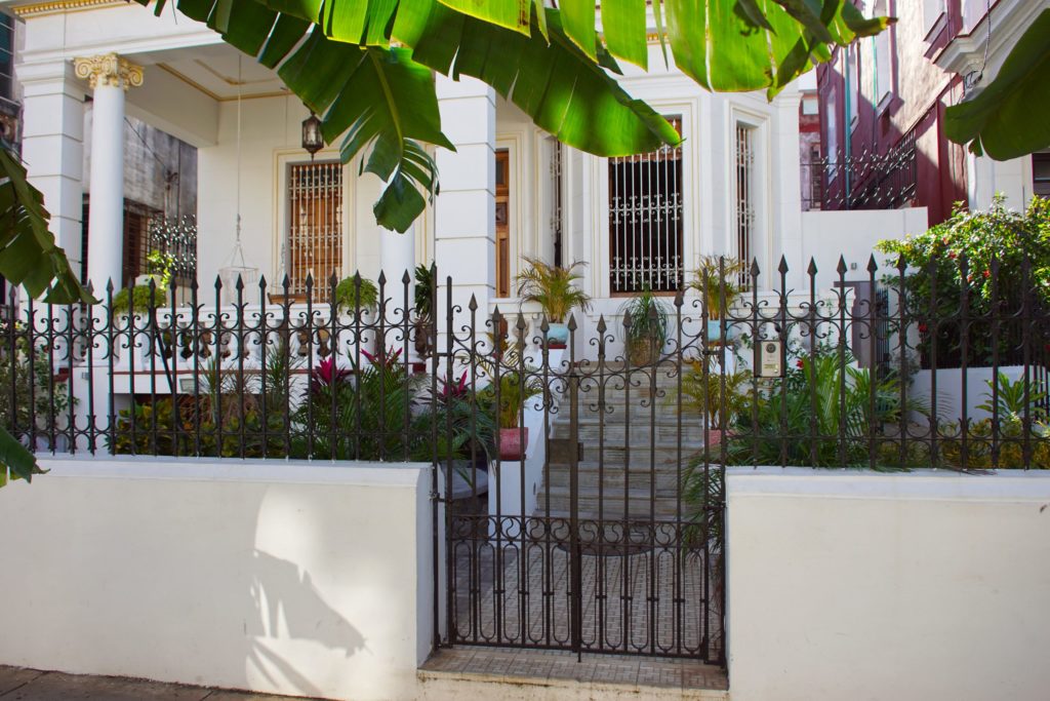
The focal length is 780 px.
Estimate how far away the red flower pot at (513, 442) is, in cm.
712.1
